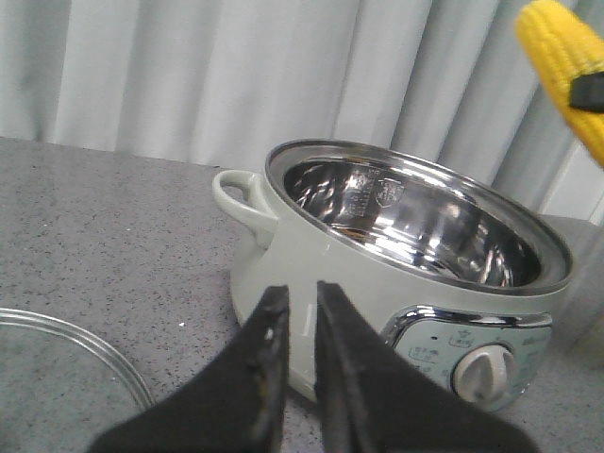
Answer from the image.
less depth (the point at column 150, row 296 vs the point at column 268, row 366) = The point at column 268, row 366.
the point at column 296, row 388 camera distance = 316 mm.
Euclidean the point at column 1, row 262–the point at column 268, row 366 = 387 mm.
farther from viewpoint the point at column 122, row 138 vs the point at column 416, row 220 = The point at column 122, row 138.
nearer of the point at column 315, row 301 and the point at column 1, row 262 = The point at column 315, row 301.
